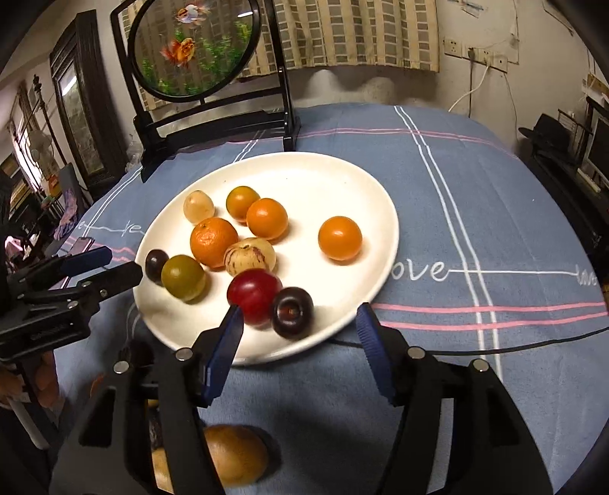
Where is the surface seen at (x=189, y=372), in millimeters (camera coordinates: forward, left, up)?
(67, 39, -43)

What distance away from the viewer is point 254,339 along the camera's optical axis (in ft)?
0.506

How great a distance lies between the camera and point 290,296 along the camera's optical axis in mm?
133

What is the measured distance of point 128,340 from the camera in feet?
0.543

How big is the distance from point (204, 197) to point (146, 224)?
4.88 inches

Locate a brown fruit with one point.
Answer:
[234, 459]

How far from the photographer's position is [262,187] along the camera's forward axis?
27.7cm

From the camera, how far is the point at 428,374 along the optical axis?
6.2 cm

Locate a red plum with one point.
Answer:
(254, 291)

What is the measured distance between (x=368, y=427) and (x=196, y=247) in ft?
0.618

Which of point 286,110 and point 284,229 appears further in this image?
point 286,110

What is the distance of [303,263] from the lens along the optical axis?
197 mm

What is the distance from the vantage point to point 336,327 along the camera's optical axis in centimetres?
12.6

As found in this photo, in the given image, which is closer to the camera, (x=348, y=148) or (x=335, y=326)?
(x=335, y=326)

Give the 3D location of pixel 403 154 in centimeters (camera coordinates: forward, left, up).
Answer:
(29.0, -14.5, 13.4)

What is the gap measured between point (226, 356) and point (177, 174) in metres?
0.383

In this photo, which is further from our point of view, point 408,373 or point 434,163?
point 434,163

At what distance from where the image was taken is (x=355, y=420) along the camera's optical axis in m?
0.111

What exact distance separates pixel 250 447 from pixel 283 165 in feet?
0.932
